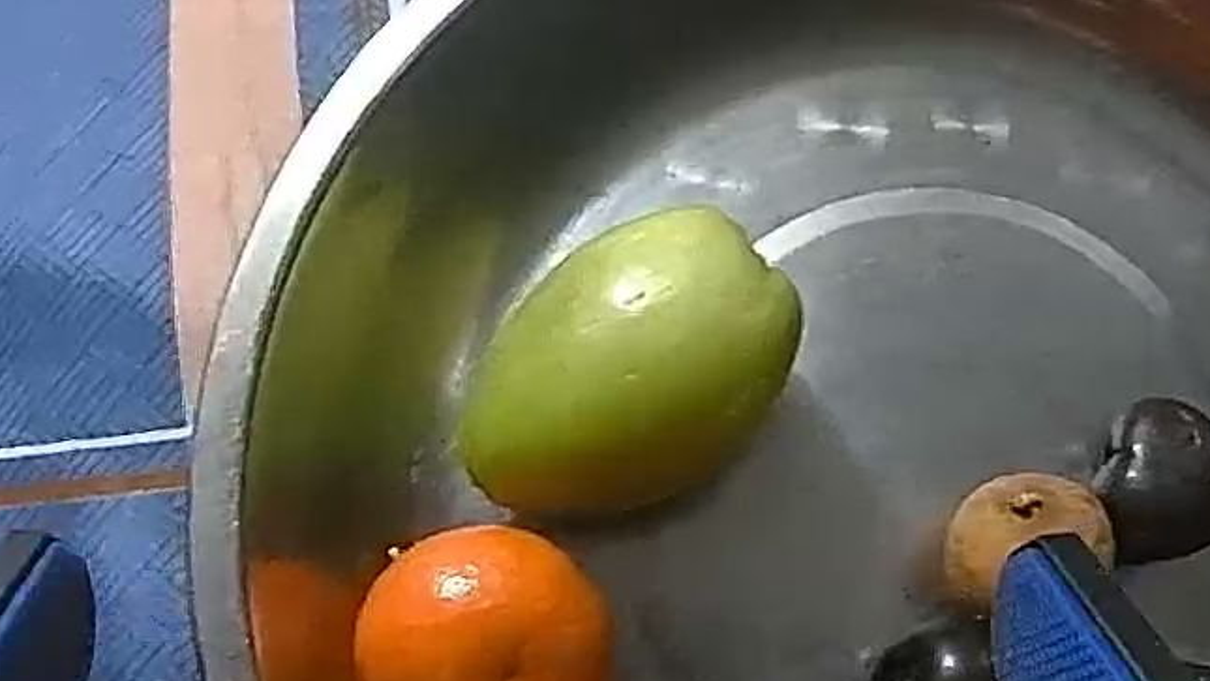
- is a 8 cm opening between the fingers too small for the green fruit at pixel (x=650, y=353)?
- No
- The green fruit at pixel (x=650, y=353) stays where it is. Does the big round shiny steel bowl at pixel (x=1057, y=149) need to move up or down in the image to get there?
- Down
- Across the image, toward the green fruit at pixel (x=650, y=353), which way does the big round shiny steel bowl at pixel (x=1057, y=149) need to go? Left or right?
- Left
